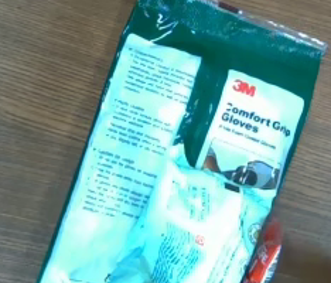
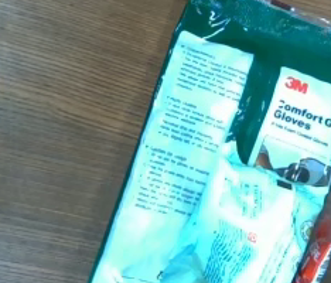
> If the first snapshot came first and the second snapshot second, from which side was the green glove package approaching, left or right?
Left
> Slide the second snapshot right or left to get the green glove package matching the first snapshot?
Left
